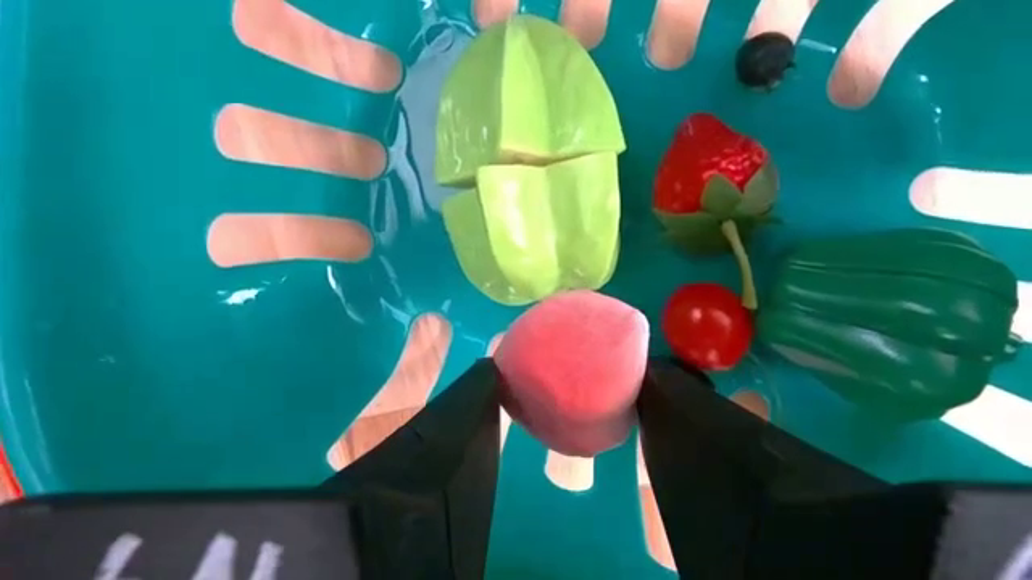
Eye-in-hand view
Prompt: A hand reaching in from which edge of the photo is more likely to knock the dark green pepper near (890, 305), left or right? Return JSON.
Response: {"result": "right"}

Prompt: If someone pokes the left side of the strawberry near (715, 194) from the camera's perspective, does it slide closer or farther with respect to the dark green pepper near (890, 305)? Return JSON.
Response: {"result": "closer"}

